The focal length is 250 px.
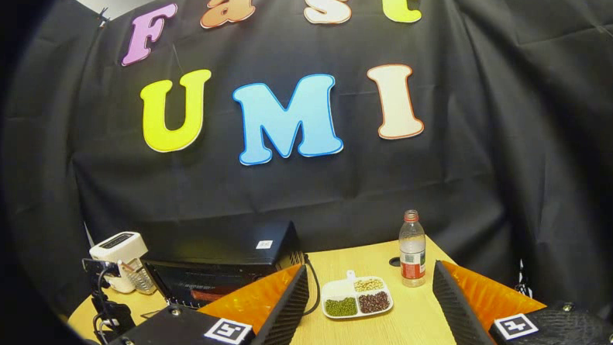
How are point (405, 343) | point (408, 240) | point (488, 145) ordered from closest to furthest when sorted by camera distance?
1. point (405, 343)
2. point (408, 240)
3. point (488, 145)

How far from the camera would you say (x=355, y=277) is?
0.555 metres

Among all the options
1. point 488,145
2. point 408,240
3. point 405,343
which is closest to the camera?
point 405,343

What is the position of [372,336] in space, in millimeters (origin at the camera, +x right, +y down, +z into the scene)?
(97, 346, 356)

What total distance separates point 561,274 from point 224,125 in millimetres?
1277

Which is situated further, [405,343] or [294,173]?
[294,173]

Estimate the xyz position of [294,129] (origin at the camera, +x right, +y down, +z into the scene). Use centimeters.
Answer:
(-4.5, -16.3, 82.7)

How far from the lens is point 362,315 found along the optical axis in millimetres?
411

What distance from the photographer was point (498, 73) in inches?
26.12

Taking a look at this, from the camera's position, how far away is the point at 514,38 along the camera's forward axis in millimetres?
541

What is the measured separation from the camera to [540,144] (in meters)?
0.533

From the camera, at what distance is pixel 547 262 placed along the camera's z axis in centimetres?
45.8

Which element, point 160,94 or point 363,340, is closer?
point 363,340

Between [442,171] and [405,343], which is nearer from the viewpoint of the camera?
[405,343]

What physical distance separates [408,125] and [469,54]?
48.7 centimetres

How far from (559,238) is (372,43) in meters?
1.051

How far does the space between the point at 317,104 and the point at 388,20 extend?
1.767ft

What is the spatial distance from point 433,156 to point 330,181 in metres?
0.386

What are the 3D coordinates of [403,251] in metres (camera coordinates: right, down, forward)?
(0.194, 0.191, 0.468)

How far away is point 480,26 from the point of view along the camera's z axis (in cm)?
70.0

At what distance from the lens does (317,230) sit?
822mm

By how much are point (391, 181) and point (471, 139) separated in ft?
1.238

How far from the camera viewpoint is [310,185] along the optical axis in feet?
2.727
